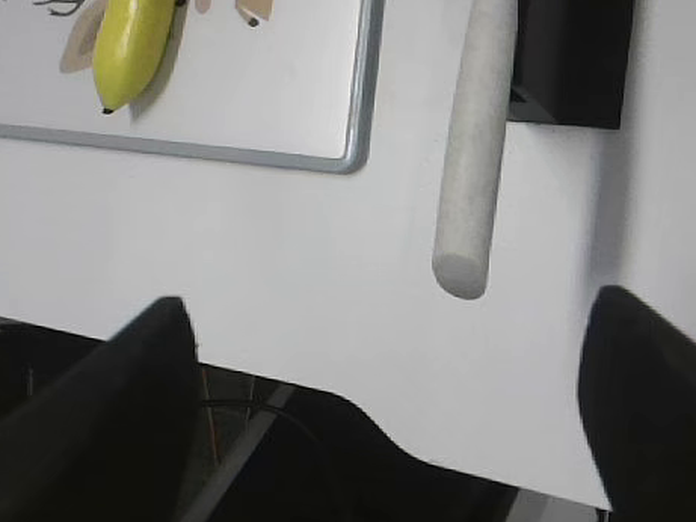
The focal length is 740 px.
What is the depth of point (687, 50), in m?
0.36
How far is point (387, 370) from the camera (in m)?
0.40
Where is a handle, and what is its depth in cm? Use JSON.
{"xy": [477, 127], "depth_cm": 24.1}
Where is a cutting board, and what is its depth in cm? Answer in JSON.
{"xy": [266, 79], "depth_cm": 42.3}
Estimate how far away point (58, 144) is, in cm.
47.4
